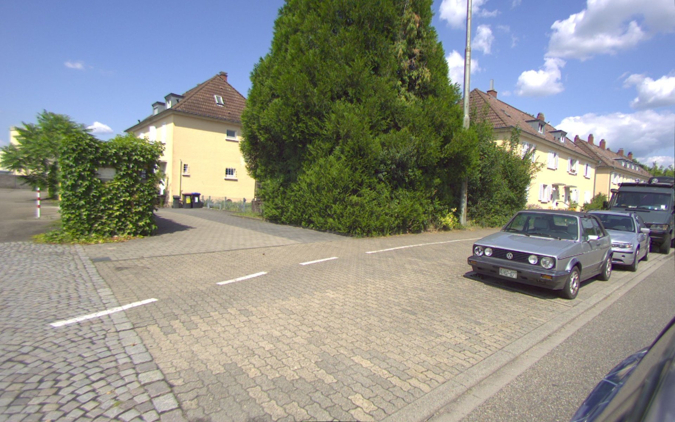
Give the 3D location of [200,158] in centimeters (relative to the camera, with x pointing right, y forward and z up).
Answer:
(-957, 2516, 335)

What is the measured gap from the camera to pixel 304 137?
41.1ft

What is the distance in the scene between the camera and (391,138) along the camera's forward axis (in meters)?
12.0

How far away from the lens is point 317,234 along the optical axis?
38.2 feet

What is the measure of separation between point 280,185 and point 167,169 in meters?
14.3

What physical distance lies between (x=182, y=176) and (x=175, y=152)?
1676 millimetres

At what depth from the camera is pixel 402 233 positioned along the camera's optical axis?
41.3 ft

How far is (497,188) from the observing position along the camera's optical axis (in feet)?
59.6

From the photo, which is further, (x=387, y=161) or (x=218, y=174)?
(x=218, y=174)

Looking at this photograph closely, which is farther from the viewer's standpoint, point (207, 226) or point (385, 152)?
point (207, 226)

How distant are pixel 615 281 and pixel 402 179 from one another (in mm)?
6829

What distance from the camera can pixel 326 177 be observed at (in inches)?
472

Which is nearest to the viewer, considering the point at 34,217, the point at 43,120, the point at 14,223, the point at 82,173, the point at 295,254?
the point at 295,254

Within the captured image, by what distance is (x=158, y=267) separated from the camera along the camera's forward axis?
20.8ft

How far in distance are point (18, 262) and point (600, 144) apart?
67.9 m

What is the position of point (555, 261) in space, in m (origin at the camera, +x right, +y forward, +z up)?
(3.49, 5.46, -0.83)

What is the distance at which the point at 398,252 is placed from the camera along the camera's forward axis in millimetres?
8837

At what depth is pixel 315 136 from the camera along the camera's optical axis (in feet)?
39.8

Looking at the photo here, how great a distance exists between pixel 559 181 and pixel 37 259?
3569 centimetres

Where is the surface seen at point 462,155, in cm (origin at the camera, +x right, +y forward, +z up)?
(501, 1353, 193)

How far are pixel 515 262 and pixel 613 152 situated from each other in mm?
63994

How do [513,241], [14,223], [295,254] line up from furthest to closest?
[14,223] → [295,254] → [513,241]

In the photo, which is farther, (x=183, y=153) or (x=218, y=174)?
(x=218, y=174)
